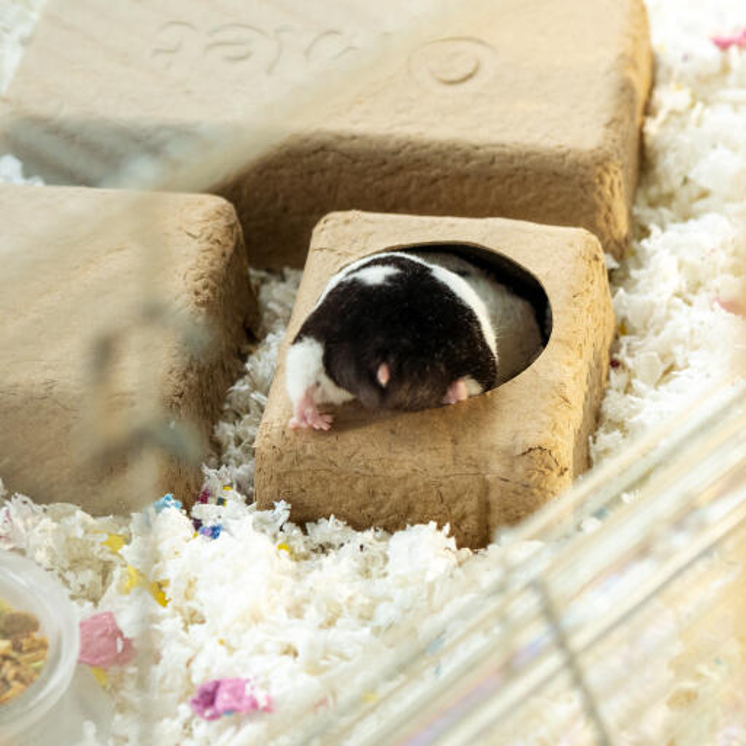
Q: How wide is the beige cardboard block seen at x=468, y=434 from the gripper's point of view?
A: 11.3 centimetres
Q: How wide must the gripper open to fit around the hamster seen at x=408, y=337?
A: 4.9 centimetres
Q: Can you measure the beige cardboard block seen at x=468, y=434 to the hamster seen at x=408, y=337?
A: 3.6 centimetres
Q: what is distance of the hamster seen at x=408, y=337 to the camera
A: 56.9 centimetres
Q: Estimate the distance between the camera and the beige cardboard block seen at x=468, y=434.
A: 57.6 centimetres
